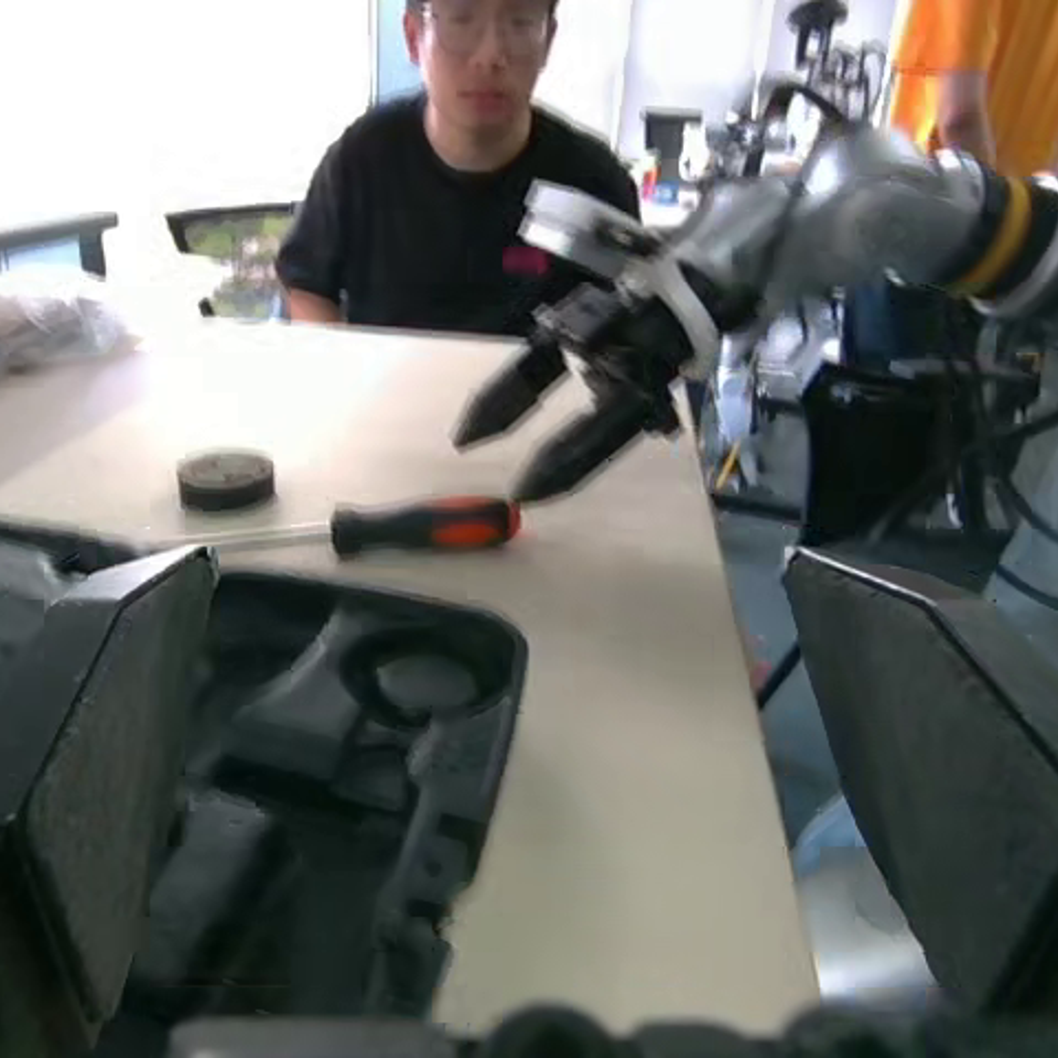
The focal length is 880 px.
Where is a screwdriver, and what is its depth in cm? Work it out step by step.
Location: (459, 523)
Edges: (183, 538), (518, 521)
Apparent span = √((518 - 183)² + (538 - 521)²) = 335 px
True span ≈ 16.3 cm
Depth = focal length × true span / apparent span = 880 × 16.3 / 335 = 42.8 cm
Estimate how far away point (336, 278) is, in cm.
107.0
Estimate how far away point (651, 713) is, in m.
0.307
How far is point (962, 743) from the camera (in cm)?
7.0
